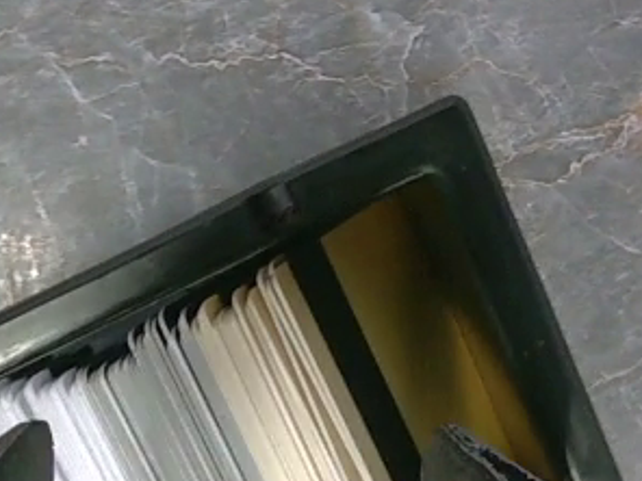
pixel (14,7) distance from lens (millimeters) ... 213
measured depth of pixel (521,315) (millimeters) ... 137
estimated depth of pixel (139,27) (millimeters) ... 214
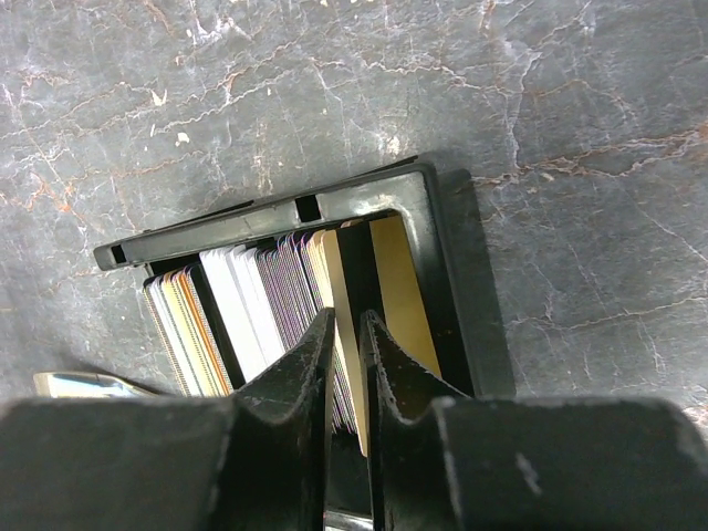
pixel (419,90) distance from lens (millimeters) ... 170
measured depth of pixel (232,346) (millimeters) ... 200
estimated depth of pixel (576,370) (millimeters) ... 178
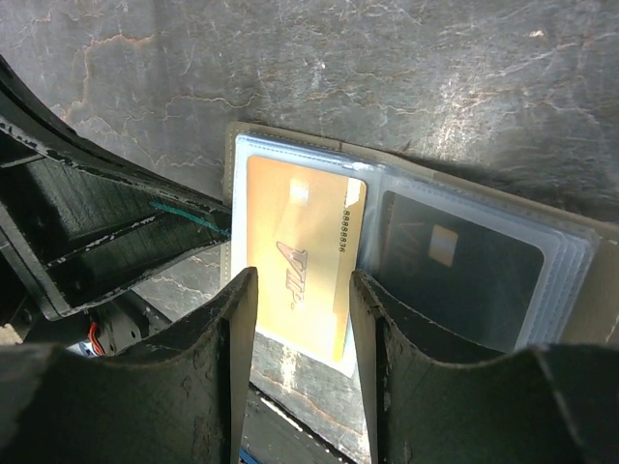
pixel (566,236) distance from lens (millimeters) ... 97
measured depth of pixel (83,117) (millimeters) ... 270
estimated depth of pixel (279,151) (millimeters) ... 151
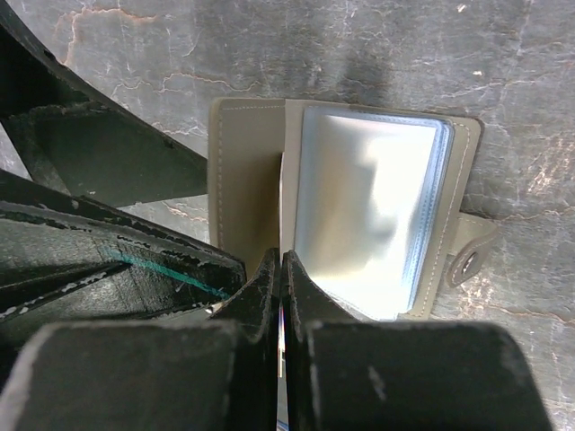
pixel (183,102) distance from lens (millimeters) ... 219
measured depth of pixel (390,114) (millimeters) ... 163
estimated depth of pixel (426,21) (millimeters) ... 145
